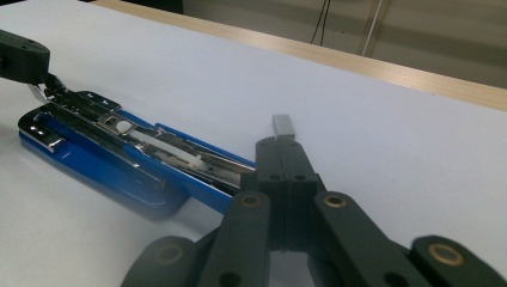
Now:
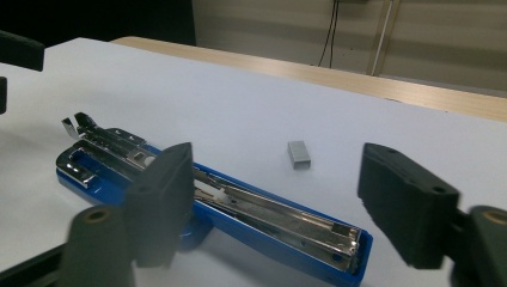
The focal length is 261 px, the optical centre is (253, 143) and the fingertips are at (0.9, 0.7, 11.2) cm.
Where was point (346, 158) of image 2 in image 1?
[331, 133]
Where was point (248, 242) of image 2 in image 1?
[224, 211]
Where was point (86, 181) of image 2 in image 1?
[52, 144]
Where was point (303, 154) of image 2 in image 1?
[288, 128]
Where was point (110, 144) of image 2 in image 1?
[81, 108]
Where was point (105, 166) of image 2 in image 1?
[74, 131]
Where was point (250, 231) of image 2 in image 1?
[226, 199]
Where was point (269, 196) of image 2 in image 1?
[248, 164]
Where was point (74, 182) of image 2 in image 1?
[38, 145]
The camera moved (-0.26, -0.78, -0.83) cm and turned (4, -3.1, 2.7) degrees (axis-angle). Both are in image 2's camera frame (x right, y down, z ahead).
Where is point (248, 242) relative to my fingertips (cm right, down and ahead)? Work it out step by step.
In image 1: (224, 211)
Lens distortion: small
With the camera's turn undone = (224, 211) rotated by (-4, 3.1, -2.7) degrees = (241, 232)
Shift in y = 232 - 242 = -10 px
Pixels from centre = 232 - 143 = 89 px
Depth = (focal length * move down - pixels from centre * move ahead) / shift = (261 * (-0.78) - 89 * (-0.83)) / (-10) = (-203.58 - (-73.87)) / (-10) = -129.71 / (-10) = 13.0 cm
Right of the camera = (x - centre x) * depth / focal length = (248 - 253) * 13.0 / 261 = -0.2 cm
Down from the camera = (y - centre y) * depth / focal length = (242 - 143) * 13.0 / 261 = 4.9 cm
Offset = (right, down, depth) - fingertips = (-0.2, 4.9, 13.0) - (0.9, 0.7, 11.2) = (-1.1, 4.2, 1.8) cm
Between the fingers? no
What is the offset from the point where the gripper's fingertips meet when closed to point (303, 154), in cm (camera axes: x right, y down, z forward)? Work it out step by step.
In image 1: (288, 128)
Lens distortion: small
With the camera's turn undone = (288, 128) rotated by (-4, 3.1, -2.7) degrees = (302, 144)
Shift in y = 144 - 154 = -10 px
Pixels from centre = 144 - 143 = 1 px
Depth = (focal length * move down - pixels from centre * move ahead) / shift = (261 * (-0.78) - 1 * (-0.83)) / (-10) = (-203.58 - (-0.83)) / (-10) = -202.75 / (-10) = 20.3 cm
Right of the camera = (x - centre x) * depth / focal length = (303 - 253) * 20.3 / 261 = 3.9 cm
Down from the camera = (y - centre y) * depth / focal length = (154 - 143) * 20.3 / 261 = 0.9 cm
Offset = (right, down, depth) - fingertips = (3.9, 0.9, 20.3) - (0.9, 0.7, 11.2) = (3.0, 0.2, 9.1) cm
Between the fingers? no
